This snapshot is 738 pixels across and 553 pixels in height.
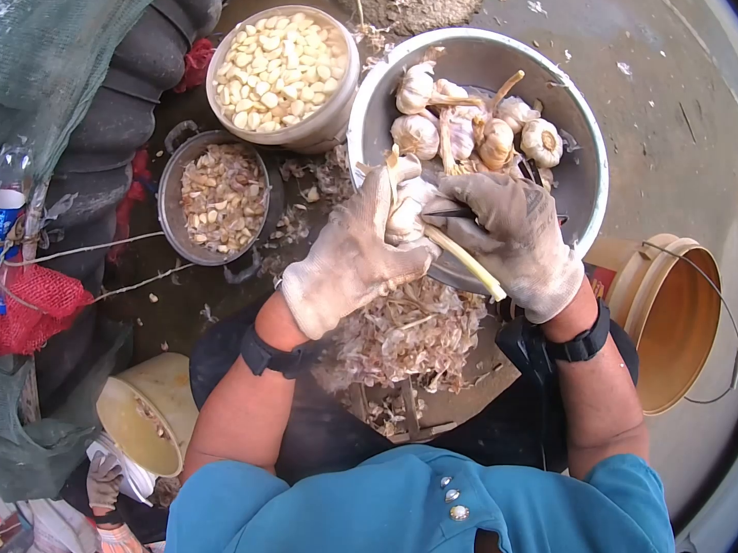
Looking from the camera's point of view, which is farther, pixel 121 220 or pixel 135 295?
pixel 135 295

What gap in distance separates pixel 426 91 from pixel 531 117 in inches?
5.45

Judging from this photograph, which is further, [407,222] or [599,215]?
[599,215]

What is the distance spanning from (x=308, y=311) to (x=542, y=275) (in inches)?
6.82

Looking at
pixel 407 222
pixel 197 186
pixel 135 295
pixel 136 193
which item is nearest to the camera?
pixel 407 222

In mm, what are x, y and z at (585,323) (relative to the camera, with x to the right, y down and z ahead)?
(176, 37, 209)

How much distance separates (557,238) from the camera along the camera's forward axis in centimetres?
20.2

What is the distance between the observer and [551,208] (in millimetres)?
190

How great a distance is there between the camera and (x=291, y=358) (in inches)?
9.70

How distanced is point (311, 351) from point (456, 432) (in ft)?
0.94

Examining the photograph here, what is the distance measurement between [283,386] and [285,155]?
0.57 meters

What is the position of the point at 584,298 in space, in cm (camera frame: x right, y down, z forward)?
(17.4, 1.8, 21.0)

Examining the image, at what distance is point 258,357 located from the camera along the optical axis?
23.0 centimetres

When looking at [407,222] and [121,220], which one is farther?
[121,220]

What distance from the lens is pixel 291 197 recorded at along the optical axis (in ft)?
2.27

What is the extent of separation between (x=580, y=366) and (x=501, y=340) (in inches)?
3.21

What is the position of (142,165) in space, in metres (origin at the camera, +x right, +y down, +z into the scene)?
(-0.622, -0.314, 0.669)

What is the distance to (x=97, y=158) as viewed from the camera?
33.4 centimetres

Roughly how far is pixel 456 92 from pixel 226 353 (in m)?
0.40

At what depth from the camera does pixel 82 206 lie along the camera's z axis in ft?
1.12

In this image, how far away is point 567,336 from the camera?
217 millimetres

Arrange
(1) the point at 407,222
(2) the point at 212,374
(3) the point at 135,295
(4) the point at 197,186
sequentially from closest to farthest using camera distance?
(1) the point at 407,222
(2) the point at 212,374
(4) the point at 197,186
(3) the point at 135,295

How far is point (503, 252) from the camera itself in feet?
0.67
